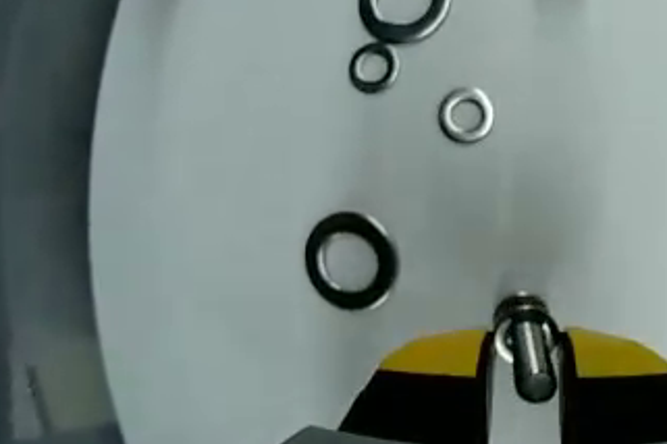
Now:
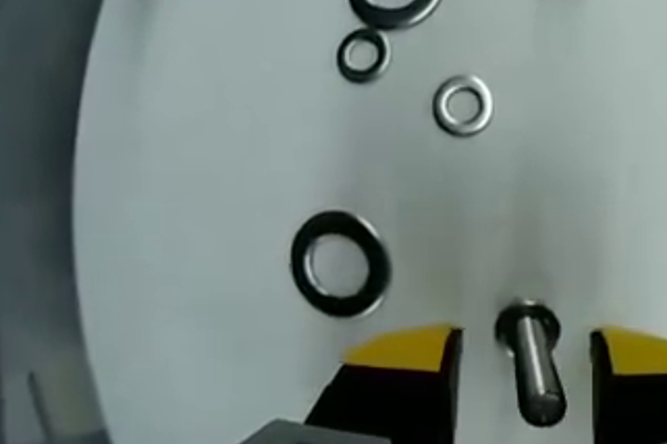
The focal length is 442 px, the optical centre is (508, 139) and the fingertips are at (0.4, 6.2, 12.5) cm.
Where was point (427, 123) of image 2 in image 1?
[432, 131]
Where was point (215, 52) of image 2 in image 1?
[230, 62]
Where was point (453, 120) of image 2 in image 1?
[456, 128]
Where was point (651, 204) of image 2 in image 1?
[640, 209]
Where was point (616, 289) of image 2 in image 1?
[608, 289]
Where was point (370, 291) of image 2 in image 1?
[379, 286]
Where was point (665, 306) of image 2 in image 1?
[655, 306]
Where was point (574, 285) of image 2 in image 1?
[568, 284]
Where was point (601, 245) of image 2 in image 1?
[593, 247]
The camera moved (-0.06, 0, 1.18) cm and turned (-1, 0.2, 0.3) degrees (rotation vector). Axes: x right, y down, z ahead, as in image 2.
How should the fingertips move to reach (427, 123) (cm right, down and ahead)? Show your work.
Same point in image 1: (432, 131)
Lens distortion: small
Without the rotation = (432, 131) rotated by (1, -0.2, -0.3) degrees = (430, 124)
Disparity in x = 430 − 427 = 3 px, too small to triangulate
Depth by eye ≈ 14.0 cm
Right of the camera = (x − centre x) × depth / focal length = (427 − 508) × 14.0 / 442 = -2.6 cm
Down from the camera = (y − centre y) × depth / focal length = (123 − 139) × 14.0 / 442 = -0.5 cm
From the fingertips = (right, down, depth) − fingertips = (-2.6, -0.5, 14.0) − (0.4, 6.2, 12.5) = (-3.0, -6.7, 1.5) cm
Between the fingers? no
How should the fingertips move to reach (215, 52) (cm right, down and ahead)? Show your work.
Same point in image 1: (230, 62)
Lens distortion: too large to triangulate
Depth by eye ≈ 14.2 cm
Right of the camera ≈ -11.4 cm
Down from the camera ≈ -3.4 cm
From the fingertips = (right, down, depth) − fingertips = (-11.4, -3.4, 14.2) − (0.4, 6.2, 12.5) = (-11.8, -9.6, 1.7) cm
Between the fingers? no
